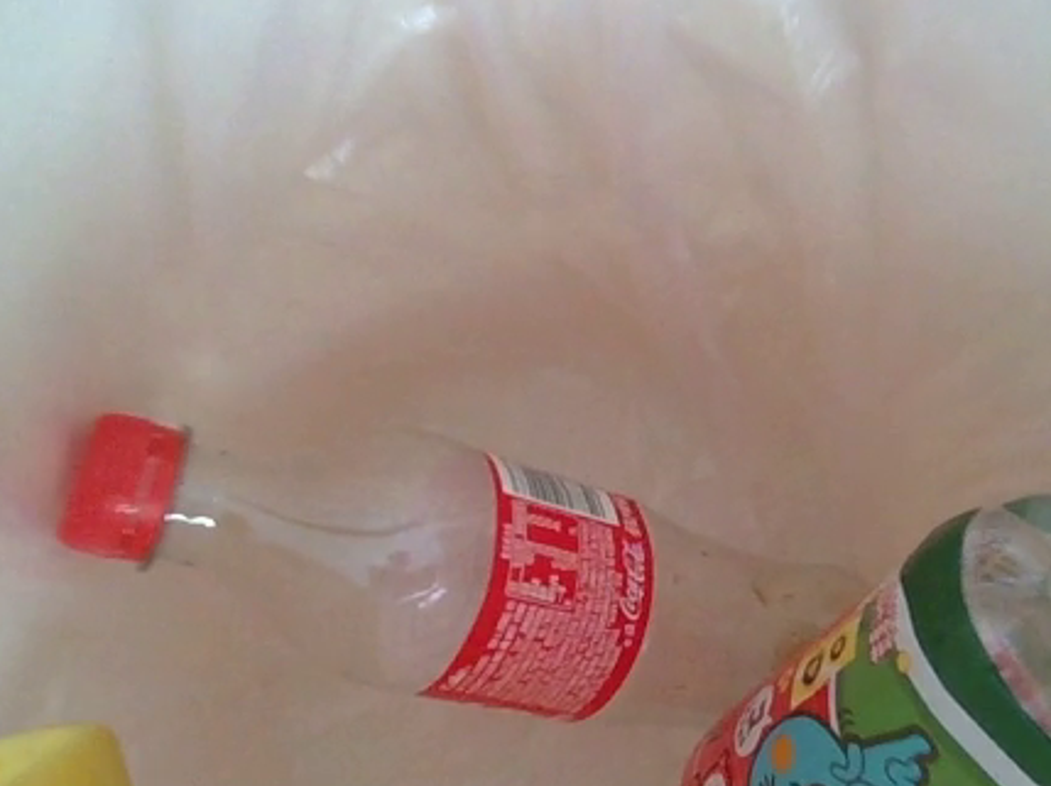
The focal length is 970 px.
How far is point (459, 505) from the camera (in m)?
0.22
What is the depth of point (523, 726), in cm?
33.4
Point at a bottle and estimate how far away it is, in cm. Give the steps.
Location: (449, 571)
Endpoints: (419, 691), (494, 455)
Span in pixels = √((494 − 419)² + (691 − 455)²) = 248 px
Real span ≈ 5.5 cm
Depth = focal length × real span ÷ span in pixels = 970 × 5.5 ÷ 248 = 21.5 cm
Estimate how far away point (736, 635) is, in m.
0.26
